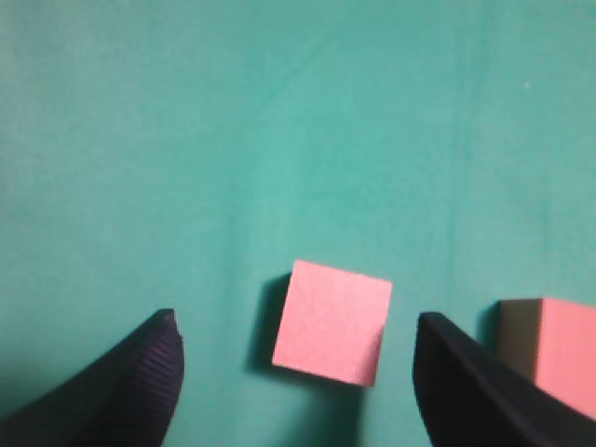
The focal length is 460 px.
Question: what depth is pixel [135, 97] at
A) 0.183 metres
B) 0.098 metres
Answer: A

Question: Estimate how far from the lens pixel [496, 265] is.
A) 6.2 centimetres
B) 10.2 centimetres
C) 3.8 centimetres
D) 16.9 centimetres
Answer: D

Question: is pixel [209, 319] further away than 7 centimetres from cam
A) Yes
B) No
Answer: A

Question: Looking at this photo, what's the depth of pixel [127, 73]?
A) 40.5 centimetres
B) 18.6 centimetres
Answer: B

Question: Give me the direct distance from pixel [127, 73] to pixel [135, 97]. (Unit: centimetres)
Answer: 1.2 centimetres

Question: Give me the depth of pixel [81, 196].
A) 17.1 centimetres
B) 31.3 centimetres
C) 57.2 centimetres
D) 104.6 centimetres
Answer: A

